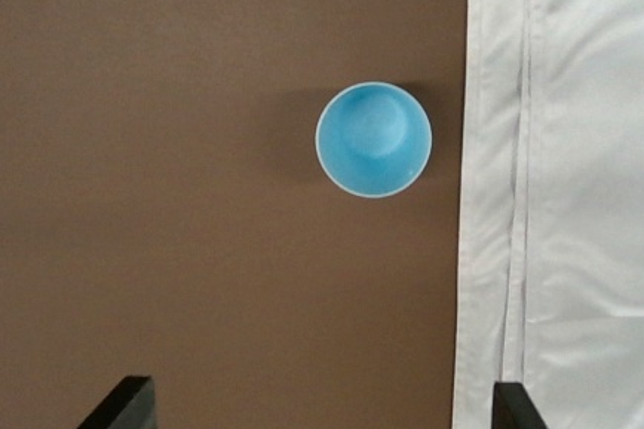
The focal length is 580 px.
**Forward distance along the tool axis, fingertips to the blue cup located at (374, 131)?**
30.1cm

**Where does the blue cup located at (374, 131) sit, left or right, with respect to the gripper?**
right

